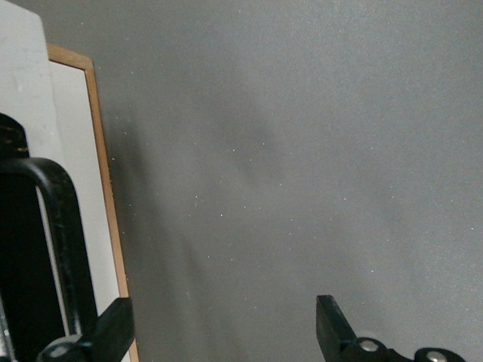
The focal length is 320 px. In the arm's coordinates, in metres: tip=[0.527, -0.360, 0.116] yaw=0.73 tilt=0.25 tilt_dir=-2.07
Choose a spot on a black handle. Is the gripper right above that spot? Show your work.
Black handle: pixel (66, 235)
Where the gripper would land: (267, 243)
Offset right in the picture: about -0.060 m
Offset up in the picture: about 0.051 m
Picture right, in the arm's axes = (cos(yaw), sin(yaw)) = (cos(0.73), sin(0.73)) = (0.745, 0.667)
Picture up, in the arm's axes = (-sin(yaw), cos(yaw)) = (-0.667, 0.745)
Move = offset right * picture right + offset up * picture up = -0.060 * (0.745, 0.667) + 0.051 * (-0.667, 0.745) = (-0.079, -0.002) m
New position = tip + move = (0.527, -0.360) + (-0.079, -0.002) = (0.448, -0.362) m
Distance to move = sqrt((-0.079)^2 + (-0.002)^2) = 0.079 m
Lined up (within 0.02 m)? 0.079 >= 0.02, so no
